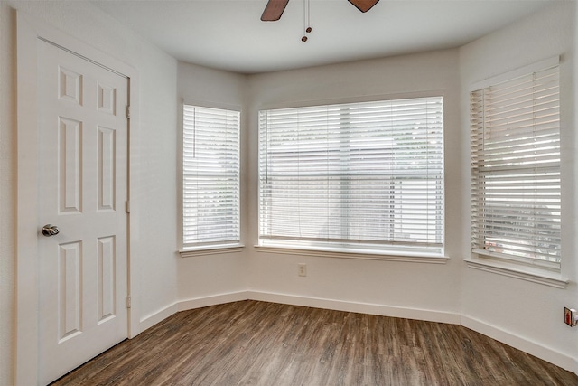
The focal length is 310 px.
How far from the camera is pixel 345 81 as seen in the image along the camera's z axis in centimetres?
303

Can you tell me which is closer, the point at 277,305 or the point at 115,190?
the point at 115,190

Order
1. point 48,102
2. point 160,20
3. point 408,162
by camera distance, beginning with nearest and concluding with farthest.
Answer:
point 48,102, point 160,20, point 408,162

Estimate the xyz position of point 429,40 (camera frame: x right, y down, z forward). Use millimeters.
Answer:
(1177, -1279, 2566)

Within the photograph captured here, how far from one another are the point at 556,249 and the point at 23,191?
3.36 metres

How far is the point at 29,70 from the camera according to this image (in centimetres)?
170

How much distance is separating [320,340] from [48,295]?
188 cm

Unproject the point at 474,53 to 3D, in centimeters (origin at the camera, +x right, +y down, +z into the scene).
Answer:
(157, -118, 260)

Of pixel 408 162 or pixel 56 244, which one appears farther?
pixel 408 162

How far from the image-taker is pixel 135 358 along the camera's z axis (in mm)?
2154

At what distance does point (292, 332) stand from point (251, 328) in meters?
0.36

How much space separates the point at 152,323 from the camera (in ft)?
8.75

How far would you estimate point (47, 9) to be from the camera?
1.81 meters

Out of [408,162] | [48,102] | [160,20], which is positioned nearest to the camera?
[48,102]

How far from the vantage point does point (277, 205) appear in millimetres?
3287

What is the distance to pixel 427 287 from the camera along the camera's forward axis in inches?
110

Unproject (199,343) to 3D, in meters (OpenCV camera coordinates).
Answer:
(-0.70, 1.17, 2.38)

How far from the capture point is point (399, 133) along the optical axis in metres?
2.87

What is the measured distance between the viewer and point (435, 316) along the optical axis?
9.04 ft

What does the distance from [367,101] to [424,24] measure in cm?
79

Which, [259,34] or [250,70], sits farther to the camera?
[250,70]

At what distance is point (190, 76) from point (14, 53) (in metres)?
1.55

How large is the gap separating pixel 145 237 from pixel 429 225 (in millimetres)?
2535
